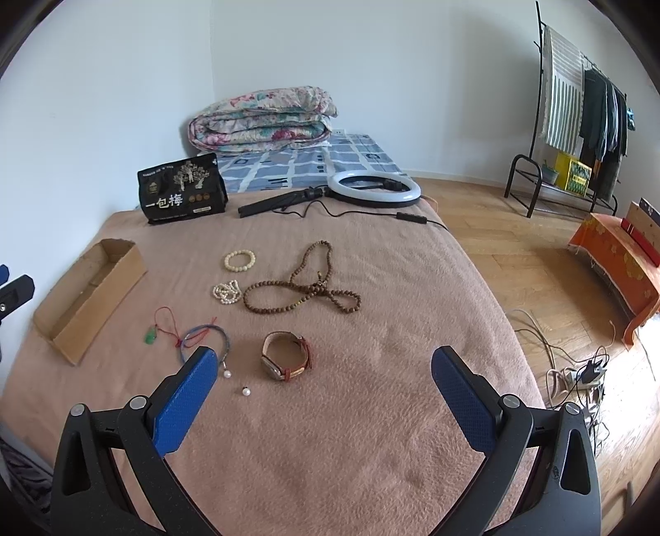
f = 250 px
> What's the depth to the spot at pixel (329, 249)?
roughly 437 mm
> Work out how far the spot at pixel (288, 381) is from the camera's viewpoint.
roughly 261 mm
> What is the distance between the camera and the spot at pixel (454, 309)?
roughly 331 mm
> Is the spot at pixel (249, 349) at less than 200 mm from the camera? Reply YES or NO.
NO
